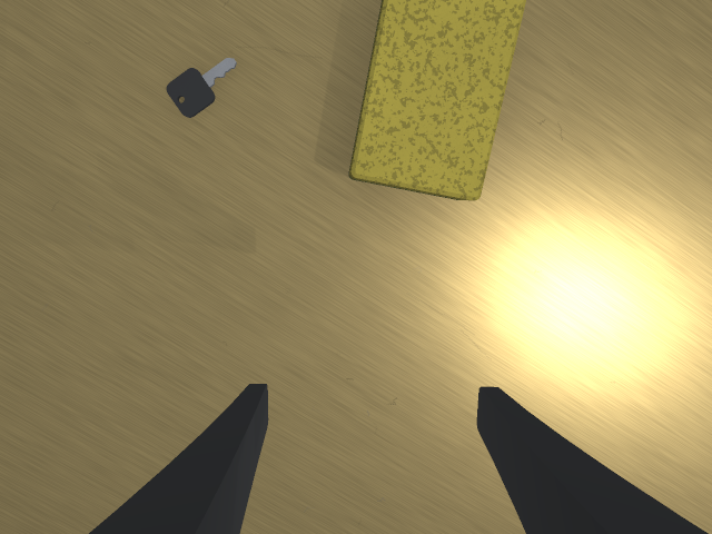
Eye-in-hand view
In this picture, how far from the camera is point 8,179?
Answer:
27 centimeters
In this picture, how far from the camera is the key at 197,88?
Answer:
26 centimeters
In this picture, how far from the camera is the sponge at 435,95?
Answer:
24 centimeters
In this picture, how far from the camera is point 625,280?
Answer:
30 centimeters
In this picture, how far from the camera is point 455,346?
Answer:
30 centimeters
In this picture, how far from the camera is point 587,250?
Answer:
29 centimeters
